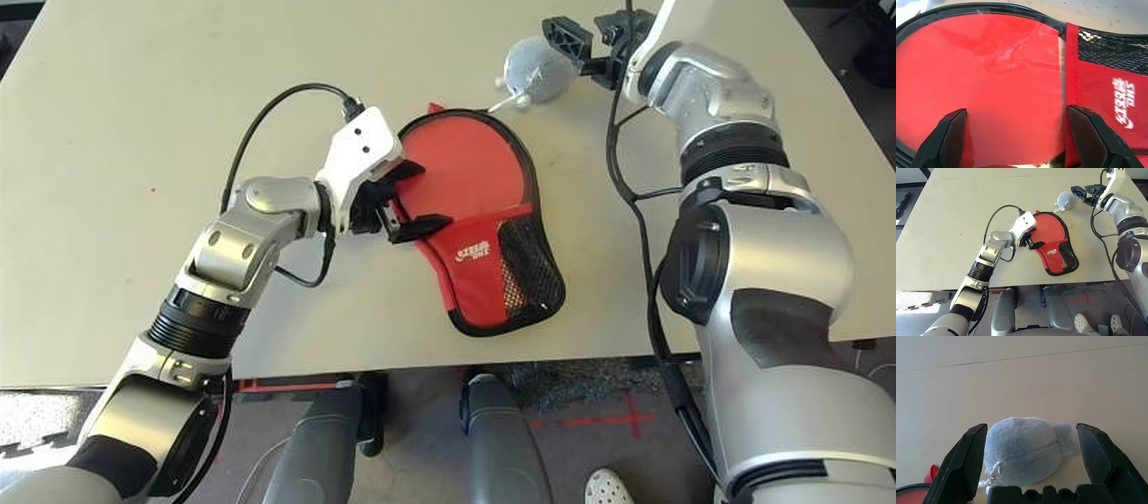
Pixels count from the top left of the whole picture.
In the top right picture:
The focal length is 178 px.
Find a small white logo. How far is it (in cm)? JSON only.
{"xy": [1123, 102], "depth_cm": 12.8}
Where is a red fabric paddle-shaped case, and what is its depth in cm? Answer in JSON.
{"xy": [1112, 66], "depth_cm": 14.3}
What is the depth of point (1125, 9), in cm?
21.6
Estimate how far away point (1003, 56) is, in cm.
15.1
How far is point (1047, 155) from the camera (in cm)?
11.2
